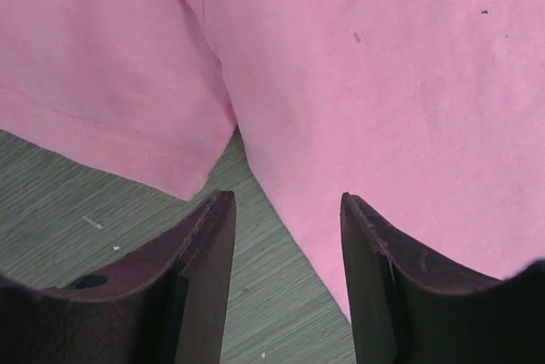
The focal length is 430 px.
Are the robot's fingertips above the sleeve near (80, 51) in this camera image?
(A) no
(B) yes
(A) no
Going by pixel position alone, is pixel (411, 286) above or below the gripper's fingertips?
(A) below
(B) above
(A) below
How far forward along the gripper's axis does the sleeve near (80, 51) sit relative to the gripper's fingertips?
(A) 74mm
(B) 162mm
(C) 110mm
(A) 74mm
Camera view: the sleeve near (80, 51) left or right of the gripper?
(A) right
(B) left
(B) left
